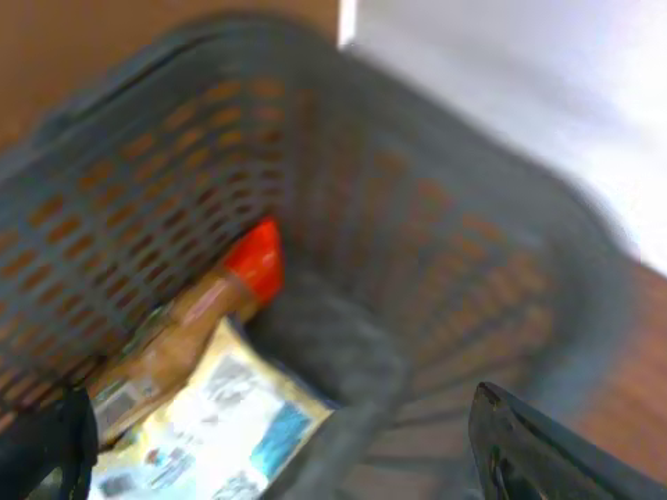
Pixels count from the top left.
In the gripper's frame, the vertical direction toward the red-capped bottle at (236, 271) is down.
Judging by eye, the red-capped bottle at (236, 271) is 439 mm from the camera.
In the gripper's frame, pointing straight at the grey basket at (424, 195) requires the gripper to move down.
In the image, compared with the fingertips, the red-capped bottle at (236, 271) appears higher.
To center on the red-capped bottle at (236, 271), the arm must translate left.
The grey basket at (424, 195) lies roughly 235 mm from the fingertips.
